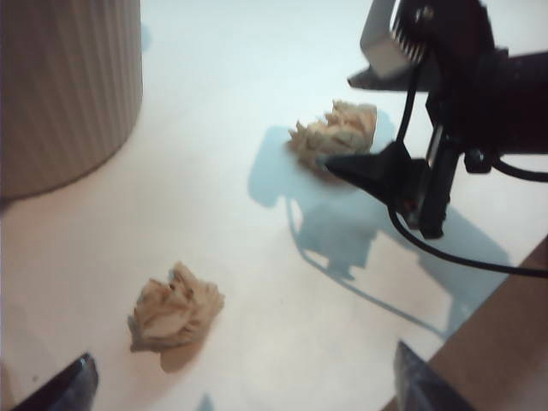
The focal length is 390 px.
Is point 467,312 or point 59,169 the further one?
point 467,312

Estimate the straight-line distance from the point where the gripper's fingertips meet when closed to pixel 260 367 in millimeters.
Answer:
171

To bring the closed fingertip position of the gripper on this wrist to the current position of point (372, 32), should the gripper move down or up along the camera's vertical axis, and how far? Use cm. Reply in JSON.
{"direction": "up", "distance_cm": 12.8}

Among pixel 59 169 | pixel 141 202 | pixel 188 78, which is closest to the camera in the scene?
pixel 59 169

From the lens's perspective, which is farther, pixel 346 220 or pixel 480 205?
pixel 480 205

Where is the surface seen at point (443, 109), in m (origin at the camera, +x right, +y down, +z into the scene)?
(0.095, -0.057, 0.228)

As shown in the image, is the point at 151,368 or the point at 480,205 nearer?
the point at 151,368

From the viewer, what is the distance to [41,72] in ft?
0.600

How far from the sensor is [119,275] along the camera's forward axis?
259 mm

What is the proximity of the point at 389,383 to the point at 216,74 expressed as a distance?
0.289m

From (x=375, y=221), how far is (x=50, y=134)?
9.38 inches

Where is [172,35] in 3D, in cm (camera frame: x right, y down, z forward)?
(-10.2, -16.0, 36.5)

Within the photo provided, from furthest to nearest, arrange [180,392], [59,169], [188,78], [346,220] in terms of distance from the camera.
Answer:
[188,78] → [346,220] → [59,169] → [180,392]

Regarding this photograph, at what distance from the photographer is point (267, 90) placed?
36.1cm

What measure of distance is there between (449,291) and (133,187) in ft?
0.843

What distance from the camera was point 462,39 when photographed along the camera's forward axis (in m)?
0.213

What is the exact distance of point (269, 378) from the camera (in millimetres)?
251

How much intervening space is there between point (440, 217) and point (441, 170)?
1.08 inches

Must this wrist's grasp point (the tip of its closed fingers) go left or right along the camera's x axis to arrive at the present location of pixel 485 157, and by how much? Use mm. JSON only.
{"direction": "right", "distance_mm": 128}

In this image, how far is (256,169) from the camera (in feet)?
1.047

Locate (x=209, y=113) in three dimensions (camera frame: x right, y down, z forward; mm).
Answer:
(-62, -80, 335)

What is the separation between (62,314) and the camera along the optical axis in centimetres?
24.1

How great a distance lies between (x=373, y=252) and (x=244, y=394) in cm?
24.4

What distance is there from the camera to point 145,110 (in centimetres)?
32.2

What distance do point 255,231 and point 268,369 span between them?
0.097 metres

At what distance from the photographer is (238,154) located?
1.058 feet

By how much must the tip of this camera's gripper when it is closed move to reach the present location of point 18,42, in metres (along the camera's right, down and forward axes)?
(-0.100, -0.106, 0.066)
